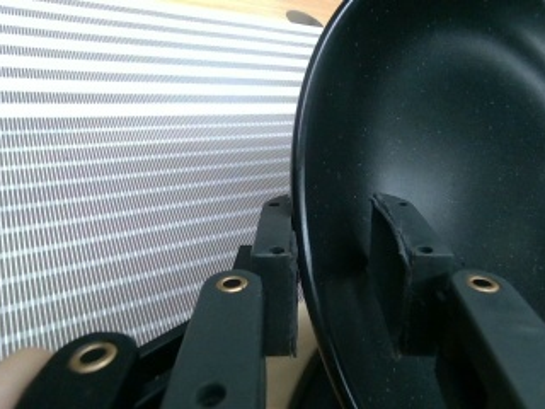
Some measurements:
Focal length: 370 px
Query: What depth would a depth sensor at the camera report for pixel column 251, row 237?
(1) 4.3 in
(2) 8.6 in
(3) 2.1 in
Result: 2
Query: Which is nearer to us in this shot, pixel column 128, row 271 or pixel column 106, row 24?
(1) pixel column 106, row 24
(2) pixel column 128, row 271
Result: 2
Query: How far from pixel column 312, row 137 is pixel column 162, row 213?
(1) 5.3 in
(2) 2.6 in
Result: 1
